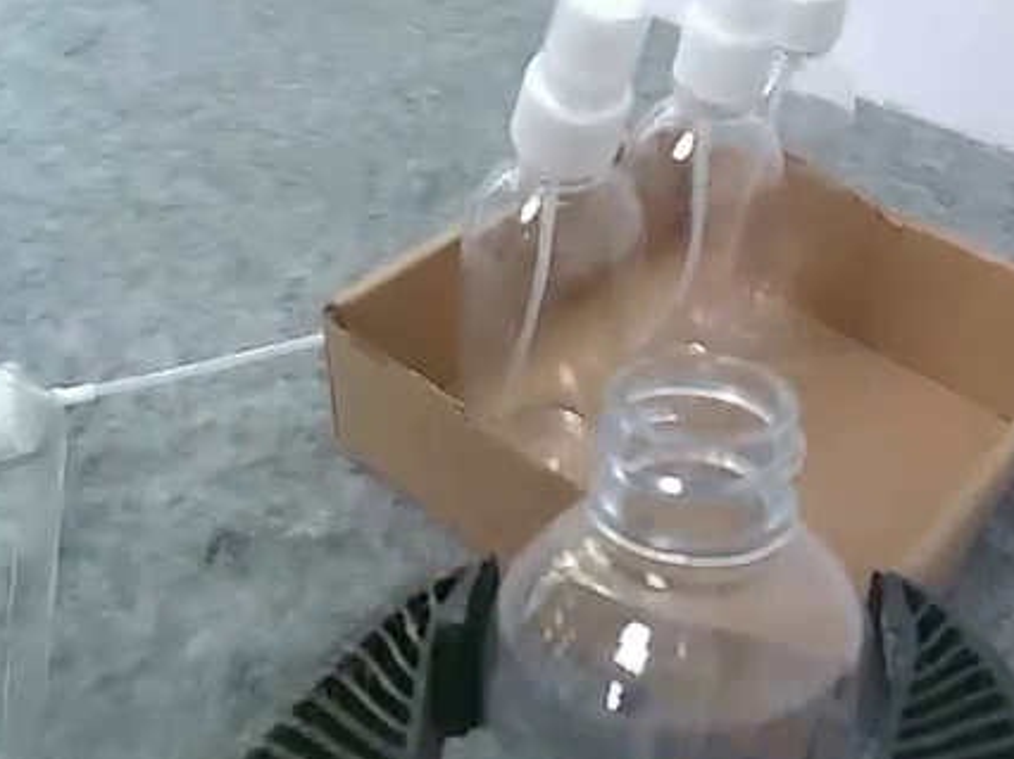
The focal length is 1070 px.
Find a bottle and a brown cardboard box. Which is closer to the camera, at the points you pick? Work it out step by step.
Bottle: at (681, 695), depth ≈ 11.0 cm
Brown cardboard box: at (931, 369), depth ≈ 35.1 cm
Comparison: 11.0 < 35.1
Answer: bottle
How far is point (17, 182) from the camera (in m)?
0.365
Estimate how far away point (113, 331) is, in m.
0.322
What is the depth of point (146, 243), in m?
0.351
